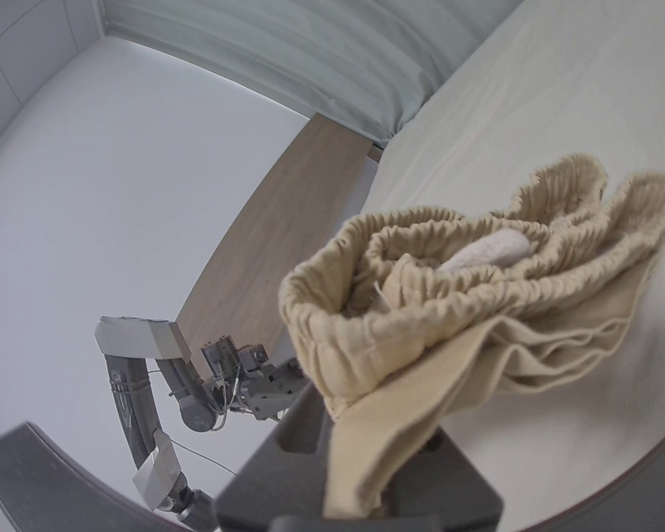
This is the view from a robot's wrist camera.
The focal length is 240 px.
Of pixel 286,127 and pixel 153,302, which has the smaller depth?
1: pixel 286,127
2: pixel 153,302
2
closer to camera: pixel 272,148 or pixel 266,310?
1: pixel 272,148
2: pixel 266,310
2
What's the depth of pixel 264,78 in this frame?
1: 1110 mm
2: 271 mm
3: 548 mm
1
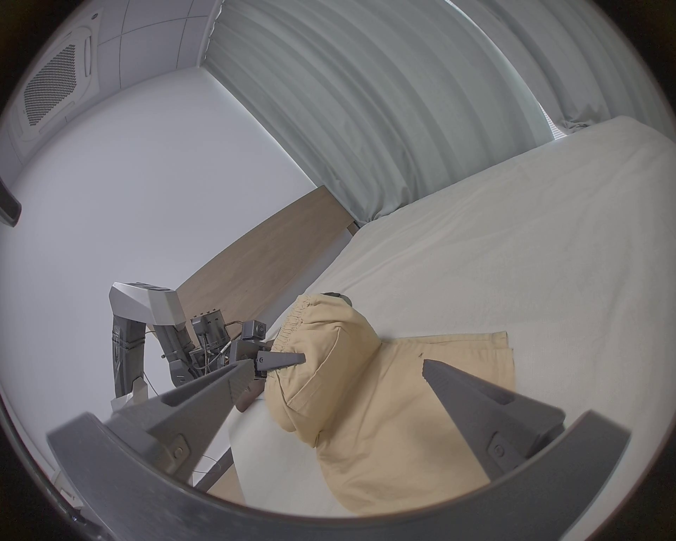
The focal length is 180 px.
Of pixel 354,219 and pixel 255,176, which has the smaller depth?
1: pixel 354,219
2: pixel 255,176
2
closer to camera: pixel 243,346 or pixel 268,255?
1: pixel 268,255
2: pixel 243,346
2
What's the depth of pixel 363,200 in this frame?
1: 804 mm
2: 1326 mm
2
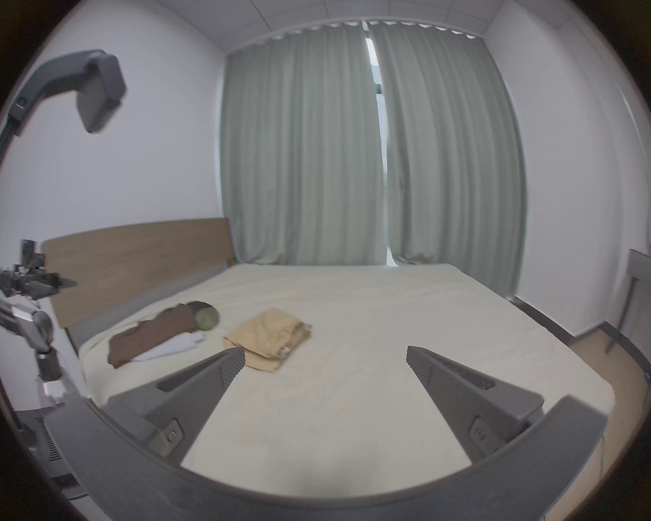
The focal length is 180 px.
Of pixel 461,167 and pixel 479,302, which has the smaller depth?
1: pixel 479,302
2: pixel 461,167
1
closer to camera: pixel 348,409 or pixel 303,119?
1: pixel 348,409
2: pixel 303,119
1
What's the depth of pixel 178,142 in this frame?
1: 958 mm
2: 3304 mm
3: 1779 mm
1
